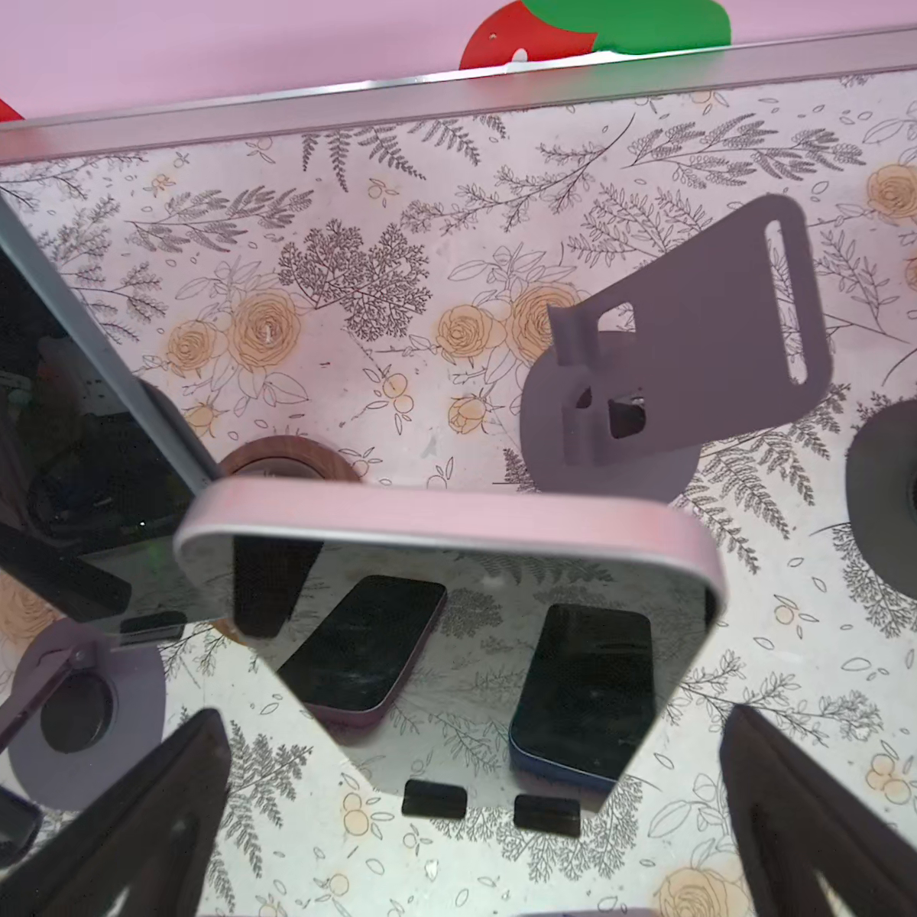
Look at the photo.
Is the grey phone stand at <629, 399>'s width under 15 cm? Yes.
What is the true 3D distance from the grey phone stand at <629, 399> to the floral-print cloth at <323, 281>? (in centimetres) About 17.6 cm.
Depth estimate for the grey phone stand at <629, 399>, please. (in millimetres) About 176 mm.
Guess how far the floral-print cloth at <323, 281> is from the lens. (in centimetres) About 27.1 cm.
